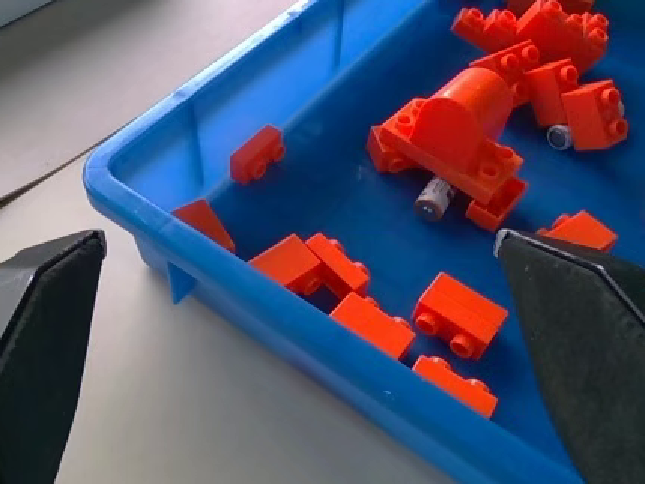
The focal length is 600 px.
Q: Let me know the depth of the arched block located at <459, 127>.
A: 9.7 in
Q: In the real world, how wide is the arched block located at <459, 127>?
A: 1.7 in
